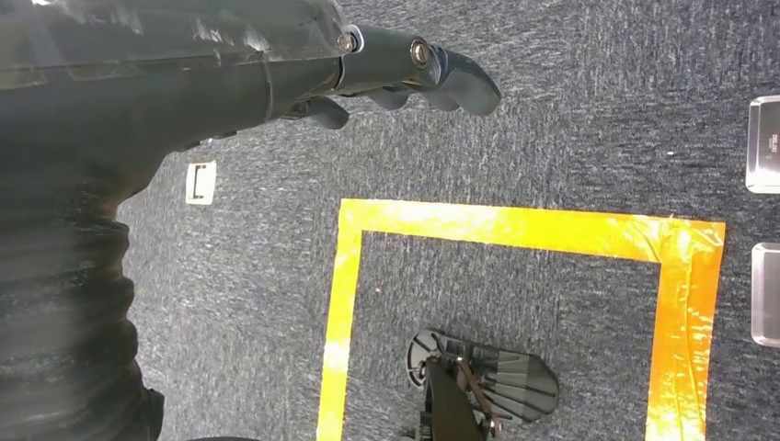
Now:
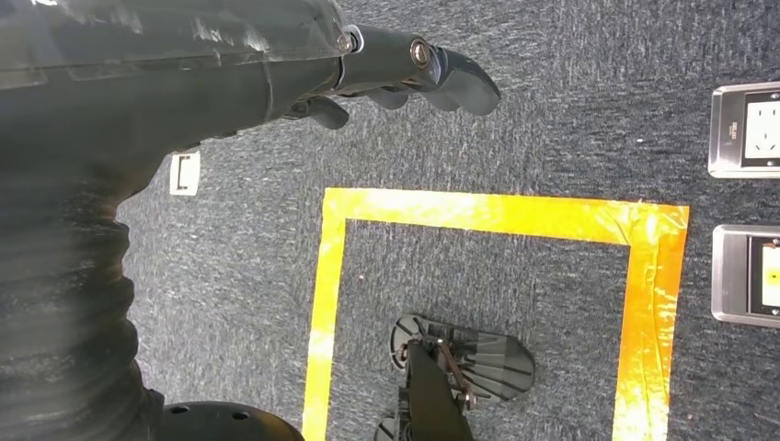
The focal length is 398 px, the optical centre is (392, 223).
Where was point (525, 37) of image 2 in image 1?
[548, 46]
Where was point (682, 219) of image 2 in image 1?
[718, 236]
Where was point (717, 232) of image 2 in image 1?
[757, 251]
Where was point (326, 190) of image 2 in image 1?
[343, 201]
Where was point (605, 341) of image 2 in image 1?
[634, 363]
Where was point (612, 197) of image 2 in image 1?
[641, 212]
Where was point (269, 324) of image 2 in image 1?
[283, 336]
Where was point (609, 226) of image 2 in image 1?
[638, 242]
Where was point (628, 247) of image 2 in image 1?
[659, 265]
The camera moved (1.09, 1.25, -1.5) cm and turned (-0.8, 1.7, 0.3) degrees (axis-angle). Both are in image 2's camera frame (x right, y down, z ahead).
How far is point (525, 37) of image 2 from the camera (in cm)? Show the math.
Same point in image 1: (548, 46)
Lens distortion: small
Without the rotation = (548, 46) rotated by (0.8, -1.7, -0.3) degrees = (535, 41)
Shift in x = 535 − 525 = 10 px
Pixels from centre = 535 − 392 = 143 px
Depth = (focal length × move right − pixels from centre × move ahead) ÷ shift = (398 × 1.09 − 143 × (-1.5)) ÷ 10 = (433.82 − (-214.5)) ÷ 10 = 648.32 ÷ 10 = 64.8 cm
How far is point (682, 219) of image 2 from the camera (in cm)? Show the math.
Same point in image 1: (718, 236)
Lens distortion: small
Without the rotation = (718, 236) rotated by (0.8, -1.7, -0.3) degrees = (699, 229)
Shift in x = 699 − 682 = 17 px
Pixels from centre = 699 − 392 = 307 px
Depth = (focal length × move right − pixels from centre × move ahead) ÷ shift = (398 × 1.09 − 307 × (-1.5)) ÷ 17 = (433.82 − (-460.5)) ÷ 17 = 894.32 ÷ 17 = 52.6 cm
